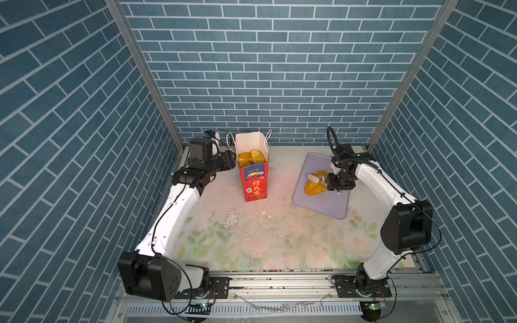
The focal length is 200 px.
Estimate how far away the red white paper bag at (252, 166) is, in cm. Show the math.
Edge pixels: (249, 132), (254, 200)
Real size ≈ 33.1 cm
Size in pixels = √((254 − 249)² + (200 − 132)²) = 68 px
Distance = focal length × real size ÷ size in pixels = 200 × 33.1 ÷ 68 = 97.4 cm
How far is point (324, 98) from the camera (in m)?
1.026
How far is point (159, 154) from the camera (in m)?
1.047
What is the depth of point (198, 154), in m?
0.570
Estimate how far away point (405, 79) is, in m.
0.935
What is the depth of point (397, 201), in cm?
49.0
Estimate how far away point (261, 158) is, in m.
0.984
